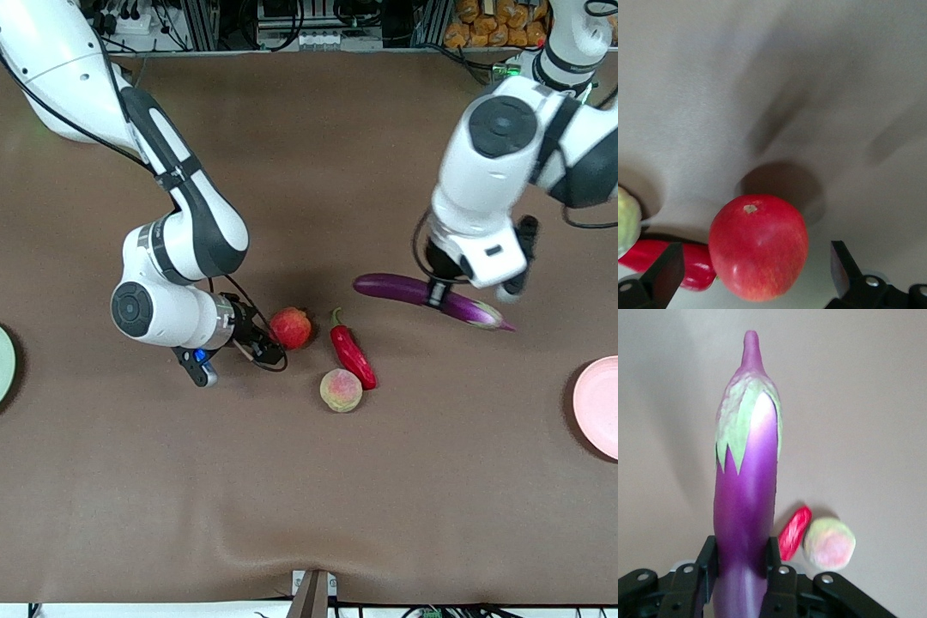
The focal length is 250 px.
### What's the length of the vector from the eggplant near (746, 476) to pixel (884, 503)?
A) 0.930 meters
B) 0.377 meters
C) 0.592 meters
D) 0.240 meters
B

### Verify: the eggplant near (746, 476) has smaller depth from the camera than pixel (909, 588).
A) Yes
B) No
A

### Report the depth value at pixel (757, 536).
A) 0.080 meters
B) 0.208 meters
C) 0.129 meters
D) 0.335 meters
C

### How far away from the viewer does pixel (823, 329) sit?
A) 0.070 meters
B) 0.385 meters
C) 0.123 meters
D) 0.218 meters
B

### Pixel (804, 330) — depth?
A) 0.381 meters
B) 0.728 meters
A

